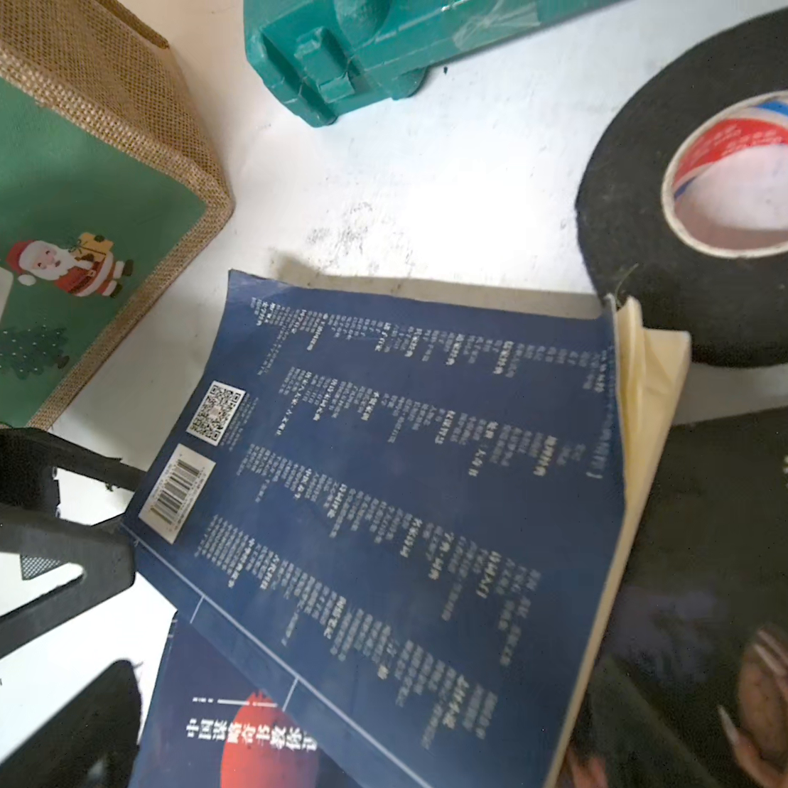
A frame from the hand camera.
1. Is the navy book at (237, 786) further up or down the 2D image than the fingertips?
The navy book at (237, 786) is further down in the 2D image.
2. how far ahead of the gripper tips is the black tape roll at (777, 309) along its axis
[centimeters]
Roughly 5 cm.
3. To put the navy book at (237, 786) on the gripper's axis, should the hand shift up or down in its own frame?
Go down.
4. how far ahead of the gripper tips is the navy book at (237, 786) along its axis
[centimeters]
Roughly 2 cm.
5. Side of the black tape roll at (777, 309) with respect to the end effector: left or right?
Right, as far as I can tell.
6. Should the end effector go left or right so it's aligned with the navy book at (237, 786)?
Left!
